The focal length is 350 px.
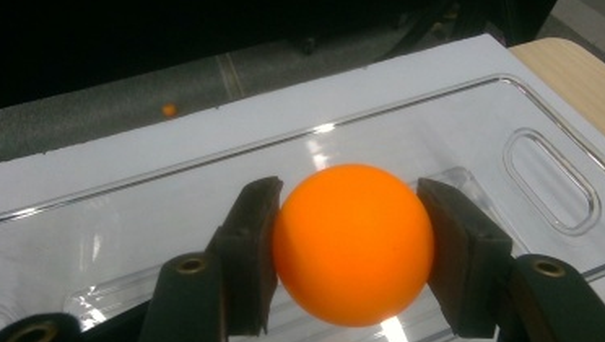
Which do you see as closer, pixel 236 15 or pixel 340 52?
pixel 236 15

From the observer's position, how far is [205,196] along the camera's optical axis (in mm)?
169

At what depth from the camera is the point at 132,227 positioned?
0.170 metres

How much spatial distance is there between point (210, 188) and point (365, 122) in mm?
79

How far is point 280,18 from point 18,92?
0.802 metres

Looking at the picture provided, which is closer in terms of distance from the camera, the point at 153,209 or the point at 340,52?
the point at 153,209

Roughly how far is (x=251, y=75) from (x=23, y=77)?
25.82 inches

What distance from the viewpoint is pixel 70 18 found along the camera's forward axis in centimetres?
92.1

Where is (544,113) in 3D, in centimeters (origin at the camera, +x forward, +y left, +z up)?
(16.1, -11.3, 2.7)

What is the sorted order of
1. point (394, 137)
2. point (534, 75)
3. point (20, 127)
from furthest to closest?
point (20, 127) → point (534, 75) → point (394, 137)

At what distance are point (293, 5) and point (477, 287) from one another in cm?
115.2

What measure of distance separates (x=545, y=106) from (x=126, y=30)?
1.076m

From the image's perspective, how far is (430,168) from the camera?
0.221 m

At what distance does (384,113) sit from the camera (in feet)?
0.544

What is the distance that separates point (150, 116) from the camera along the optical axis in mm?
1181

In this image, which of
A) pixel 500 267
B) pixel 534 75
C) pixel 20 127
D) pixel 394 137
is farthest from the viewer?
pixel 20 127

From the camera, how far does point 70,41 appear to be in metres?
0.969

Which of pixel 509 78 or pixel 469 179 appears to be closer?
pixel 509 78

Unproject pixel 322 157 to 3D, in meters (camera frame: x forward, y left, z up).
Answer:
(0.177, -0.010, 0.007)

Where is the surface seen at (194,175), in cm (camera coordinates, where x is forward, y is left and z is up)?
(15.6, 4.7, -0.2)

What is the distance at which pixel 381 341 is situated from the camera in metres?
0.169

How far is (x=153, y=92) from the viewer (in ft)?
4.057

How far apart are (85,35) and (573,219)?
113.1 cm
